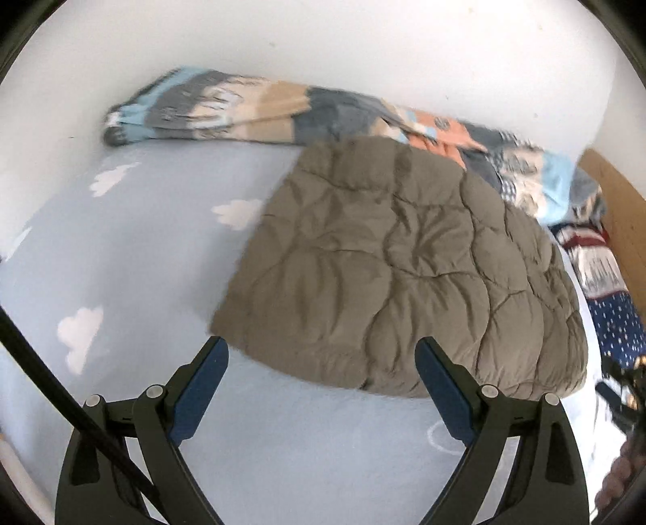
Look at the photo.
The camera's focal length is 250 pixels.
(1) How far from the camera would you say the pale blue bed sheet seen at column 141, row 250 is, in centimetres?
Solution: 29.6 centimetres.
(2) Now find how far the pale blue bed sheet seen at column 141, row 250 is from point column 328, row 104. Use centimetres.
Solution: 50.4 centimetres.
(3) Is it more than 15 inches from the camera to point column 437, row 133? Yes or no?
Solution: Yes.
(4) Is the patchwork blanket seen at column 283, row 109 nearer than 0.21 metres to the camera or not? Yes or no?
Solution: No.
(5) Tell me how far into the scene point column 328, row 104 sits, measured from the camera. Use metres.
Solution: 0.499 metres.
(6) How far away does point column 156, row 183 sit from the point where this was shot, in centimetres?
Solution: 40.3 centimetres.
